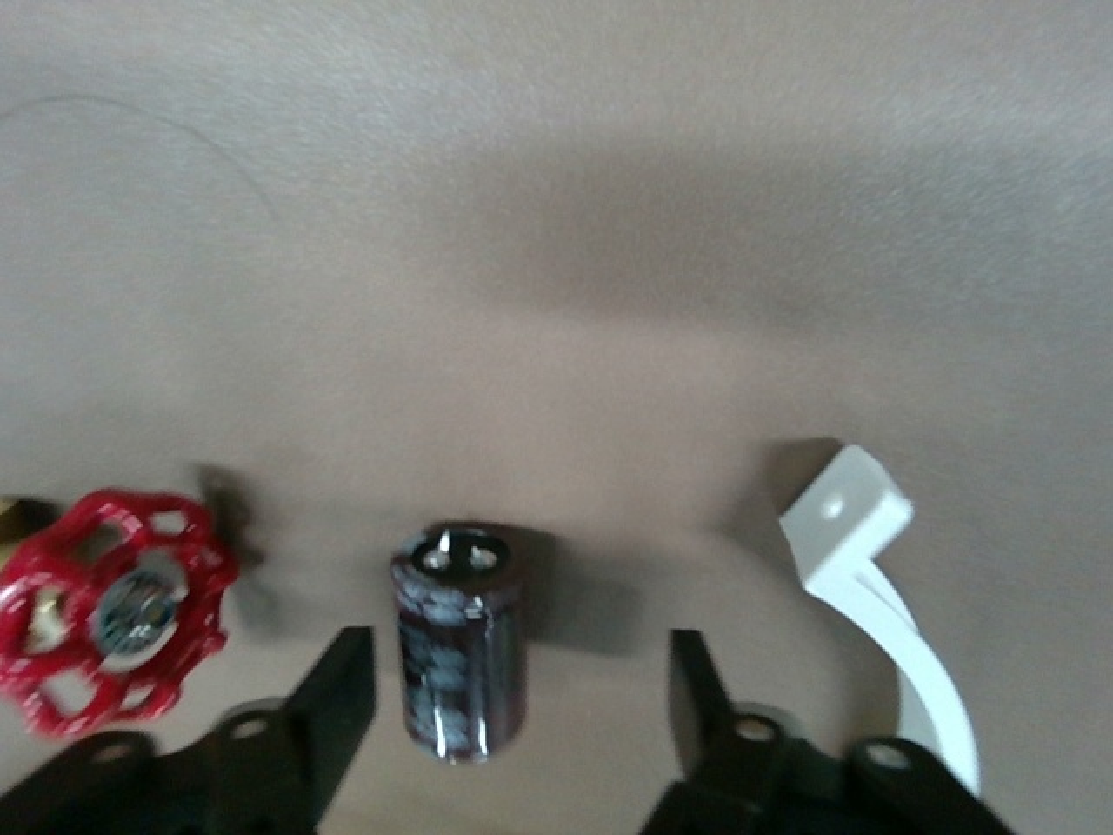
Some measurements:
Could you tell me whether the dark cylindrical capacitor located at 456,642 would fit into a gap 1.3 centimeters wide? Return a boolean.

False

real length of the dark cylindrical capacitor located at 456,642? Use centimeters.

I make the dark cylindrical capacitor located at 456,642 about 5.2 centimeters.

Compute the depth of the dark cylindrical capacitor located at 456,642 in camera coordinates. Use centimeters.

The camera is 13.3 centimeters from the dark cylindrical capacitor located at 456,642.

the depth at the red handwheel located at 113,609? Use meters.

The red handwheel located at 113,609 sits about 0.133 meters away.

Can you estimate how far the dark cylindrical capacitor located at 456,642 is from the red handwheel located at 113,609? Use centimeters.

Around 6.9 centimeters, point to point.

